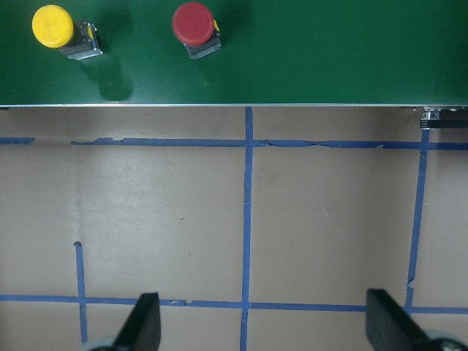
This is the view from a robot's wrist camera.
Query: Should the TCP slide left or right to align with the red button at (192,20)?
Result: Hmm, left.
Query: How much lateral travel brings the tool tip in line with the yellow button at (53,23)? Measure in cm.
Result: From here, 18.5 centimetres left.
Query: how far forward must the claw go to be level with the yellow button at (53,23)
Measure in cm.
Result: 18.0 centimetres.
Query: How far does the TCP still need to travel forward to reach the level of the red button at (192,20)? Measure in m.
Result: The red button at (192,20) is 0.187 metres ahead.
